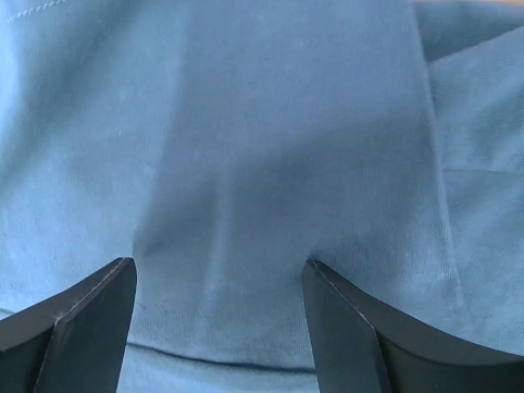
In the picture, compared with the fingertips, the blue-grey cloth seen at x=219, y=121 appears higher.
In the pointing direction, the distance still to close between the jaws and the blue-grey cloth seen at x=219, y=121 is 0.033 m.
